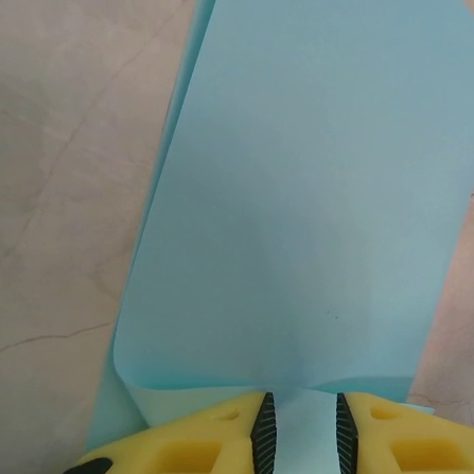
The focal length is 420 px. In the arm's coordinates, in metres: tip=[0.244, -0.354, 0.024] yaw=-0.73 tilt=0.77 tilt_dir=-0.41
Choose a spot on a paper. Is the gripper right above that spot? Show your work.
Paper: at (314, 182)
Spot straight below the gripper: (285, 401)
Gap right in the image ≈ 0.008 m
Gap up in the image ≈ 0.050 m
Image right, in the arm's axes = (cos(yaw), sin(yaw)) = (cos(-0.73), sin(-0.73)) = (0.745, -0.667)
Image up, in the arm's axes = (-sin(yaw), cos(yaw)) = (0.667, 0.745)
Move = gap right · image right + gap up · image up = 0.008 · (0.745, -0.667) + 0.050 · (0.667, 0.745) = (0.039, 0.032) m
New position = tip + move = (0.244, -0.354) + (0.039, 0.032) = (0.283, -0.322) m
Length of the move = √(0.039² + 0.032²) = 0.050 m
Lined up (within 0.02 m)? 0.050 ≥ 0.02, so no
